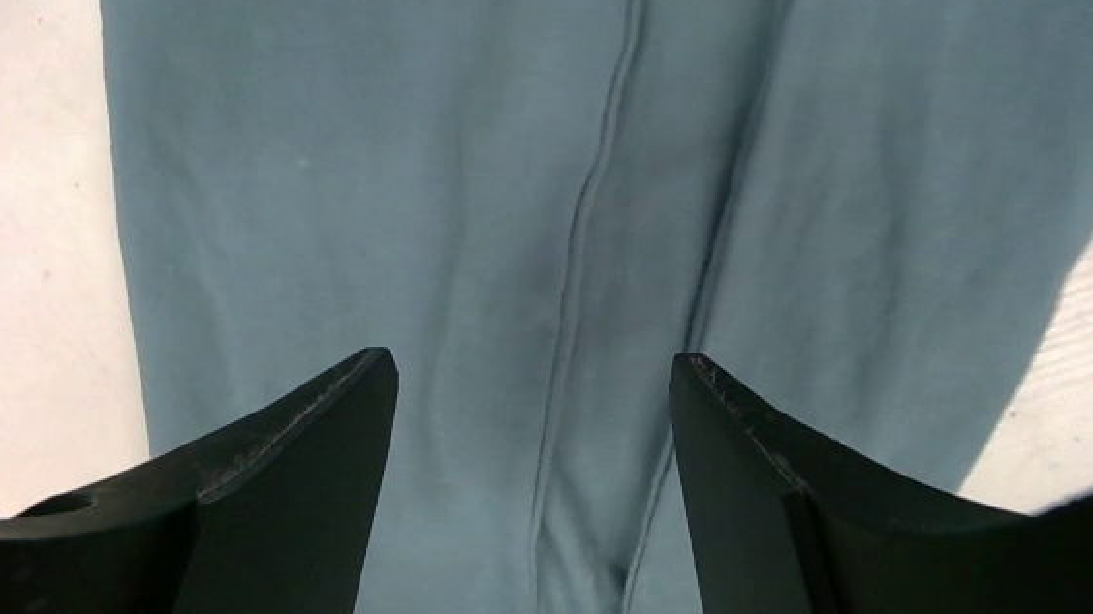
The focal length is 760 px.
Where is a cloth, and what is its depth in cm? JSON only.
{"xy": [539, 99], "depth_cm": 18.6}
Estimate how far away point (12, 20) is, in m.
0.181
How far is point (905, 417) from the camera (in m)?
0.228
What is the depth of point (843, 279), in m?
0.210
